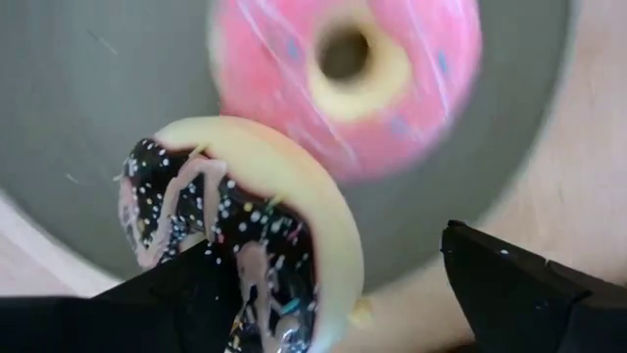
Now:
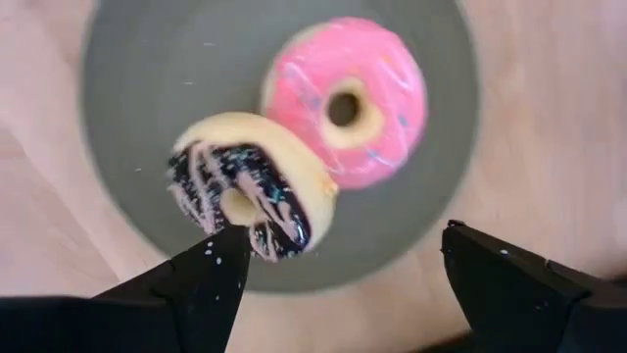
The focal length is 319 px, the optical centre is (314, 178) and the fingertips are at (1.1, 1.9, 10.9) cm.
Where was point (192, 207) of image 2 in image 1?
[136, 227]
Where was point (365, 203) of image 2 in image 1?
[389, 194]
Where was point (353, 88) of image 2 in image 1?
[352, 17]
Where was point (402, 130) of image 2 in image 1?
[441, 78]
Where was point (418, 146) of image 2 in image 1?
[469, 102]
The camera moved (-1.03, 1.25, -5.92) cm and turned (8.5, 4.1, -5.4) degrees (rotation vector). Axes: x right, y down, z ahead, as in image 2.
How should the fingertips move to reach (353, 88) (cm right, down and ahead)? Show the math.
Same point in image 1: (352, 17)
Lens distortion: small, but the parallax is too slight for a reliable depth
Depth by eye ≈ 15.6 cm
Right of the camera = (x - centre x) · depth / focal length = (353 - 314) · 15.6 / 319 = 1.9 cm
Down from the camera = (y - centre y) · depth / focal length = (88 - 178) · 15.6 / 319 = -4.4 cm
From the fingertips = (right, down, depth) - fingertips = (1.9, -4.4, 15.6) - (1.1, 1.9, 10.9) = (0.8, -6.3, 4.7) cm
Would the fingertips close on that exact spot? no
